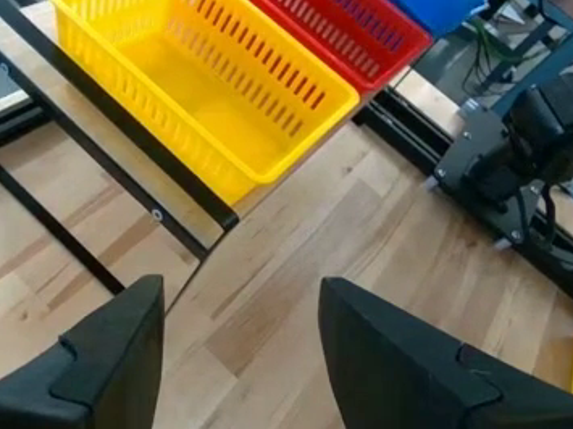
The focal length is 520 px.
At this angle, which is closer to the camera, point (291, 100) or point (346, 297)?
point (346, 297)

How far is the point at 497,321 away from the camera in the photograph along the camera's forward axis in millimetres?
585

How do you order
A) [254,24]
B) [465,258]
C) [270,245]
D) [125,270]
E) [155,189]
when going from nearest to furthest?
[155,189] → [254,24] → [125,270] → [270,245] → [465,258]

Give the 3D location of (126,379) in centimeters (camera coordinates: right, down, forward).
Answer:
(-2.1, 2.2, 6.8)

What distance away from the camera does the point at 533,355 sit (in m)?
0.582

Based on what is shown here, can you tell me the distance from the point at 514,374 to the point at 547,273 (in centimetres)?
65.7

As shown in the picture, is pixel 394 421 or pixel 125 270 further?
pixel 125 270

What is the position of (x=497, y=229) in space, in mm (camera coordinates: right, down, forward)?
(240, 18, 651)

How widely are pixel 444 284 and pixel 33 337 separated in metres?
0.412

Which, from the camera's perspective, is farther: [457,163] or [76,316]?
[457,163]

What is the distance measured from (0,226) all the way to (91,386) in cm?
37.5

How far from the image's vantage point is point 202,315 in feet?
1.387

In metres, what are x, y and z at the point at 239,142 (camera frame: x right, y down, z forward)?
(-0.031, -0.045, 0.330)

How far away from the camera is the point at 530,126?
0.602 m

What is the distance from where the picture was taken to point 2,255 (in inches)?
14.42

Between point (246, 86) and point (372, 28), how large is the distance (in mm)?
145

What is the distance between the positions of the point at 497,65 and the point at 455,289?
220.4cm

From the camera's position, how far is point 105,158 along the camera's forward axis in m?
0.285

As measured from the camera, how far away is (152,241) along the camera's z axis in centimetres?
43.8

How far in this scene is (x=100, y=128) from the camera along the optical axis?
288 mm

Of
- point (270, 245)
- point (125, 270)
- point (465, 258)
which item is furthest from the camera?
point (465, 258)

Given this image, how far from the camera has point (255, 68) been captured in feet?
1.117

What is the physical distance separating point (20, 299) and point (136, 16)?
8.49 inches
